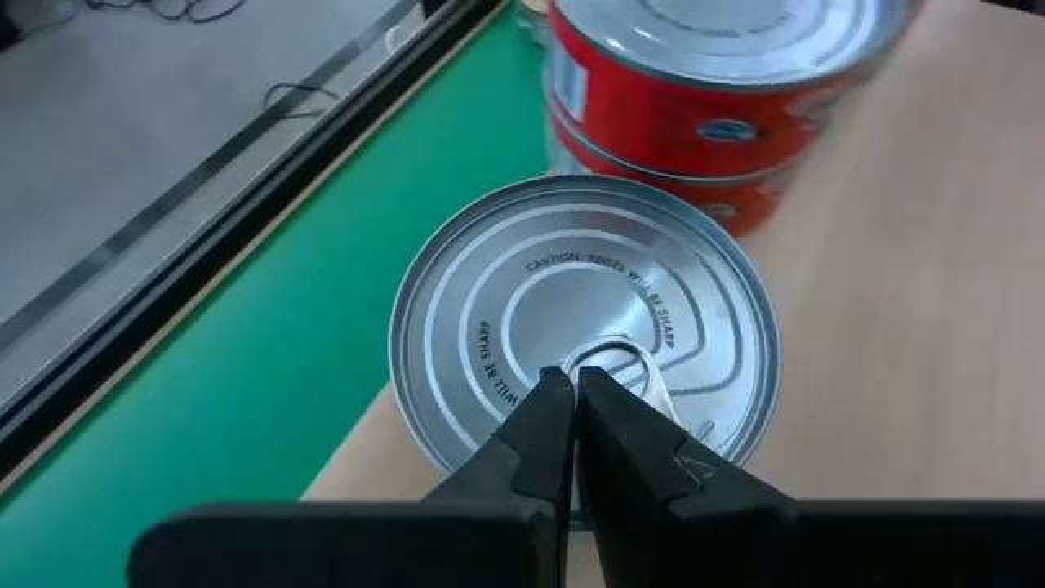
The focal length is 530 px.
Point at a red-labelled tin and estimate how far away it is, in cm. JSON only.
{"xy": [698, 84], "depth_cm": 11.0}
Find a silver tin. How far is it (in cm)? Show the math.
Pixel: (578, 260)
Edges: (391, 327), (771, 314)
Span in pixels = √((771 − 391)² + (327 − 314)²) = 380 px
Real span ≈ 8.6 cm
Depth = focal length × real span ÷ span in pixels = 530 × 8.6 ÷ 380 = 12.0 cm
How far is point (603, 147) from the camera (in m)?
0.140
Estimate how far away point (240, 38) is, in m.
1.755
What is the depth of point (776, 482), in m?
0.122
